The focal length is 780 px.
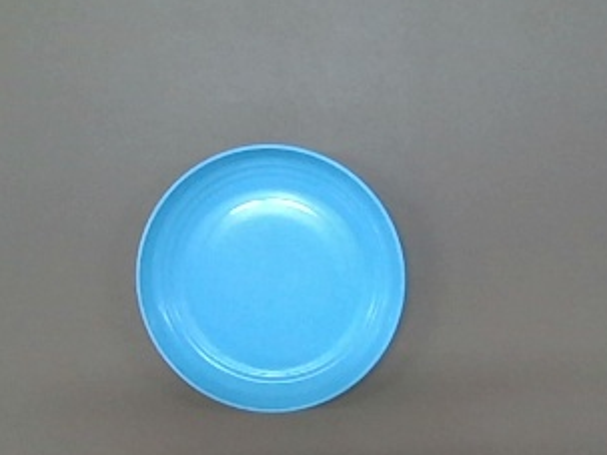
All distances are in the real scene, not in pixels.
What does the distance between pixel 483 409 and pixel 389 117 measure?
0.236 meters

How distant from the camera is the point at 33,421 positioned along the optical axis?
1.995 feet

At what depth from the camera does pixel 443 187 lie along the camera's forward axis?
0.589m

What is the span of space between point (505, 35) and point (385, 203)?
0.486 feet

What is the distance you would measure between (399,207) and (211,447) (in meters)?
0.240

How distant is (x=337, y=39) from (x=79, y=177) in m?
0.218

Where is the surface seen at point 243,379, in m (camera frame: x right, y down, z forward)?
(-0.046, 0.117, 0.587)

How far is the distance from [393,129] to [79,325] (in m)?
0.283

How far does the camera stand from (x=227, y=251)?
590mm

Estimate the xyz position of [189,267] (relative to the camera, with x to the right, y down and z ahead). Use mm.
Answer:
(-86, 31, 590)

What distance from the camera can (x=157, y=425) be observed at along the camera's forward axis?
0.604 meters

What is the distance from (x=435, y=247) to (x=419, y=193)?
4.2 centimetres

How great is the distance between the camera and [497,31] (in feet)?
1.912

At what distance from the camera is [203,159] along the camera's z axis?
0.595m

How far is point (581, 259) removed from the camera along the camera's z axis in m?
0.587

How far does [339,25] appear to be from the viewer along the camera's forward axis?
0.587m

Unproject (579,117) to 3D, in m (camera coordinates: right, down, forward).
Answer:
(0.204, -0.080, 0.583)

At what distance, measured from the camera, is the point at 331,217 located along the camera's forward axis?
58.6 centimetres
